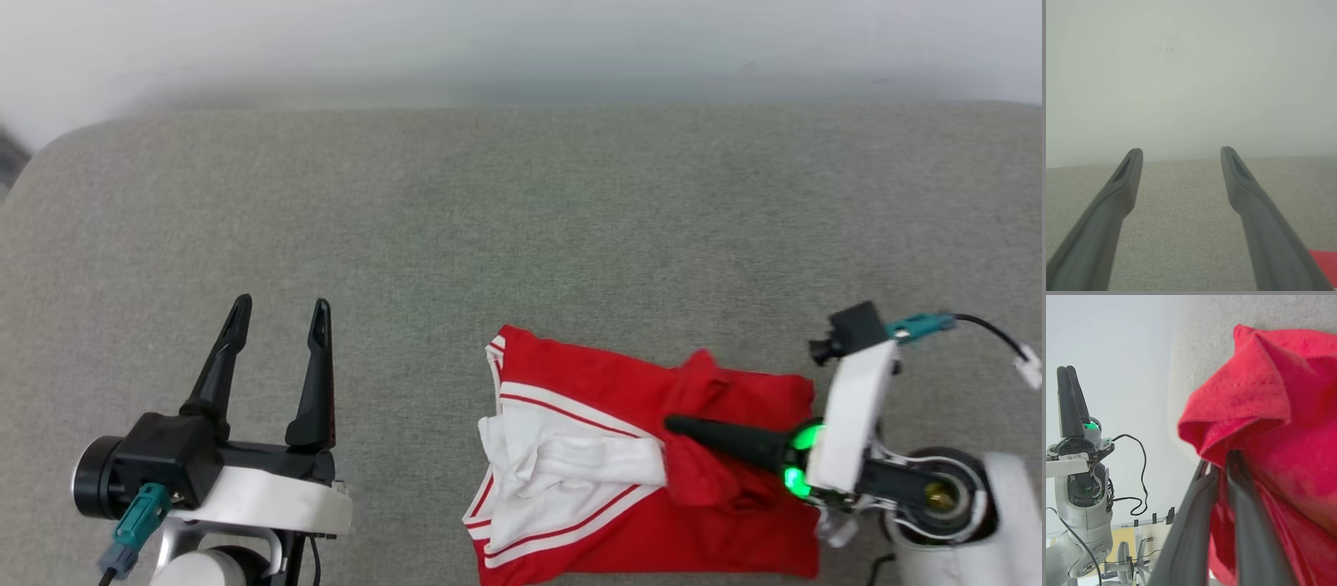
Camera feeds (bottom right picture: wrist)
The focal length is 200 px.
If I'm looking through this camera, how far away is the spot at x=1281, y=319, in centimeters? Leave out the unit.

17.4

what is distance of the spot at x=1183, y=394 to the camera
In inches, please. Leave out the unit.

16.6

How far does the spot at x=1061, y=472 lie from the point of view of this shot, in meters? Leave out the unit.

0.259

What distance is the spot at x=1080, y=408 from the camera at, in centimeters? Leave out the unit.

27.0

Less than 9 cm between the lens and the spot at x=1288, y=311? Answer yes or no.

No.

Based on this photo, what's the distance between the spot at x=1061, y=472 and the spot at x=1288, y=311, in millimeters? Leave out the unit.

306

